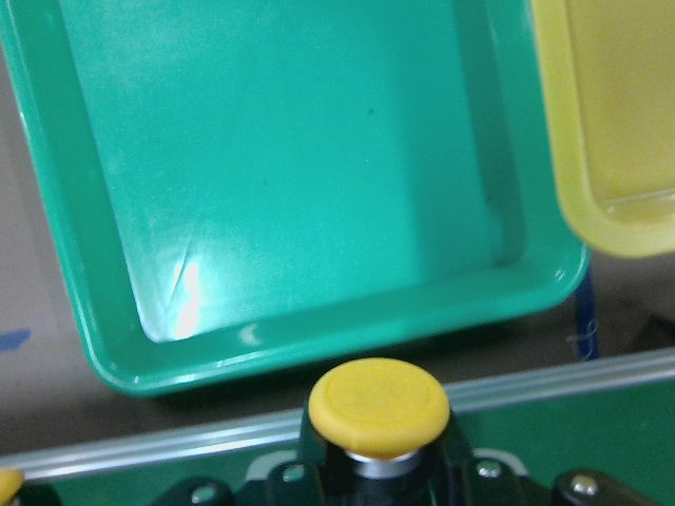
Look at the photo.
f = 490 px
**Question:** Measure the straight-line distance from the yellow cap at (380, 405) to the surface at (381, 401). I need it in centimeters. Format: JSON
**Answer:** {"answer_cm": 0.2}

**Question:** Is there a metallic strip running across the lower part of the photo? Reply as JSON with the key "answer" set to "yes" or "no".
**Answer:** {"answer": "yes"}

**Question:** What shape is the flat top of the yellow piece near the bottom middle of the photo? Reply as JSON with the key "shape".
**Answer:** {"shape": "round"}

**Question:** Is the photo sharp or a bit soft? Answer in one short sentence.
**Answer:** The photo looks a bit soft and blurry.

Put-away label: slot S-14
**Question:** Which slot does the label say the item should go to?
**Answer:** Slot S-14

